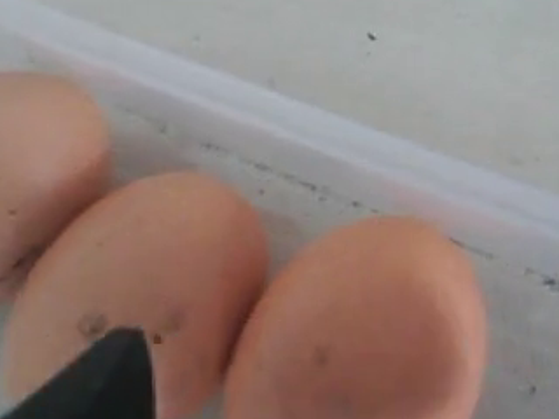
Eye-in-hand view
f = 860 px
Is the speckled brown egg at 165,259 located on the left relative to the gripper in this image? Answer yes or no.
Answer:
yes
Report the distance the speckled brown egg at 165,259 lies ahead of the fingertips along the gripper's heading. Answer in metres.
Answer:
~0.038 metres
